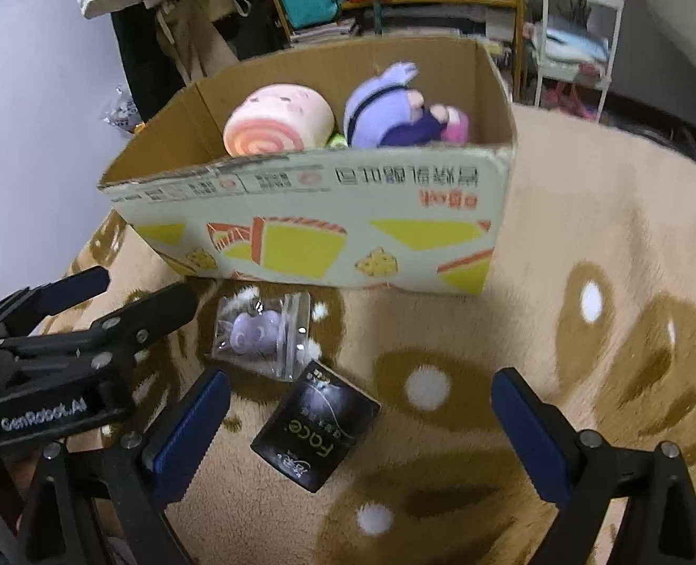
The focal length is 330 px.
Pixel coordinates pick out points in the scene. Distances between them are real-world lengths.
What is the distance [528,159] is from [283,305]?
0.236 m

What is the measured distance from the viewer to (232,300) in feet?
0.771

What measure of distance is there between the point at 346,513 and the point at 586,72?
0.866m

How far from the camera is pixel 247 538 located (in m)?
0.152

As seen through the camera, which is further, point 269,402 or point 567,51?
point 567,51

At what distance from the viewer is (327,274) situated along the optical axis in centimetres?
20.0

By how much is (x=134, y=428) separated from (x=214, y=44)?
3.355 ft

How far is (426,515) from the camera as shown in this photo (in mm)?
142

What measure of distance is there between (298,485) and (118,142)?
1.256 metres

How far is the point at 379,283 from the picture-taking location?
19.7 cm

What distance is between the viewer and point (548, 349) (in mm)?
167

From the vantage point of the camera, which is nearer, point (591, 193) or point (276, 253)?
point (276, 253)

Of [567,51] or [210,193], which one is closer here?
[210,193]

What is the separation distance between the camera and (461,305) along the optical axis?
0.194 metres

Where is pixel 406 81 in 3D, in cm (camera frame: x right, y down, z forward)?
(3.4, -12.1, 16.8)

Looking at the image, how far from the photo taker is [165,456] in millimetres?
63

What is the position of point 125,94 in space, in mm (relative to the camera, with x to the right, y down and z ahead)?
(-774, -640, 782)
